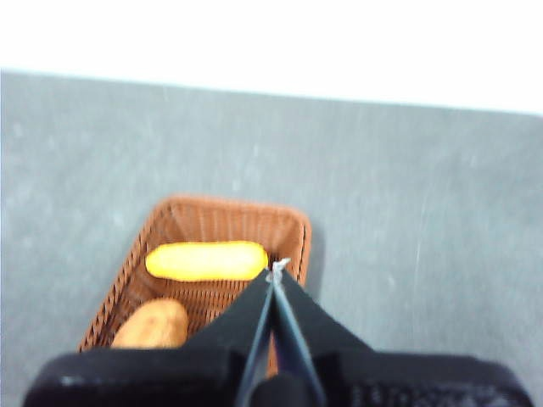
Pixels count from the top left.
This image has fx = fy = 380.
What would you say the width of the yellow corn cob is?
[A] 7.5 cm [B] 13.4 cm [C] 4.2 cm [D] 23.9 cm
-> [C]
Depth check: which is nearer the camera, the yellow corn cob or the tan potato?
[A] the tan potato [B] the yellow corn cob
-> [A]
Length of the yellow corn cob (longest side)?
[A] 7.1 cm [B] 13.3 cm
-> [B]
